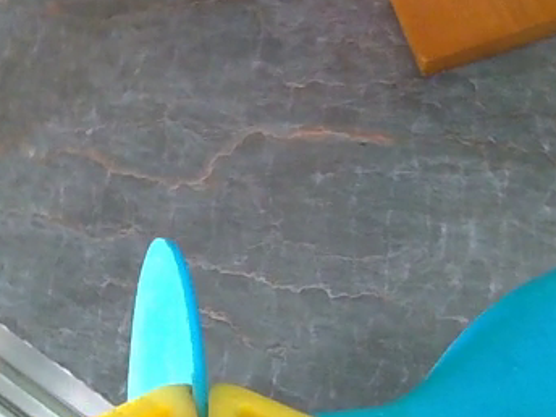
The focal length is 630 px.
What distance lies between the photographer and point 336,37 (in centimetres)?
35.9

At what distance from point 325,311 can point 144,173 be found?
12.8 centimetres

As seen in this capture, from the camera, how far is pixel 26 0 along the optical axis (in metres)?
0.407

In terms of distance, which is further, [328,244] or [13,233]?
[13,233]

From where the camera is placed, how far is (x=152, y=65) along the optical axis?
14.81 inches

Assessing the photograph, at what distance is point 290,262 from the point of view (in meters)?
0.332

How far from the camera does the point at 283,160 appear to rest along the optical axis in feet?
1.137

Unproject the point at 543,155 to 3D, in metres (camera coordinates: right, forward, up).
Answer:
(0.130, 0.325, 0.026)

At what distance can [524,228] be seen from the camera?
0.317 meters

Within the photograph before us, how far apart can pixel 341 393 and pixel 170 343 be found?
209 mm

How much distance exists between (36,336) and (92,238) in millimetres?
63

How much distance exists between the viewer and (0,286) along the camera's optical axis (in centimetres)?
35.7

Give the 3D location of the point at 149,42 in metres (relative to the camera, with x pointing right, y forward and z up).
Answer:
(-0.080, 0.381, 0.103)

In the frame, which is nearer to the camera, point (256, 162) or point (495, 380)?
point (495, 380)

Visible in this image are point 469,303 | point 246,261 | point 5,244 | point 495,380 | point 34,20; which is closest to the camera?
point 495,380

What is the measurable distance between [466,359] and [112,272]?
246mm

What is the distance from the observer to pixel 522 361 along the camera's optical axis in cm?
13.3

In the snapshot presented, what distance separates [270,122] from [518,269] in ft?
0.478

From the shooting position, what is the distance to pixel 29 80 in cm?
39.0

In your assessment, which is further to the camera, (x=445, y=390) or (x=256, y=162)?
(x=256, y=162)

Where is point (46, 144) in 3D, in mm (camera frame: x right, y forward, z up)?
(-143, 376, 39)

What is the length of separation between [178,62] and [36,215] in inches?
4.94

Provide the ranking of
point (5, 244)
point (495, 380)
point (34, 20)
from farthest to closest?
1. point (34, 20)
2. point (5, 244)
3. point (495, 380)
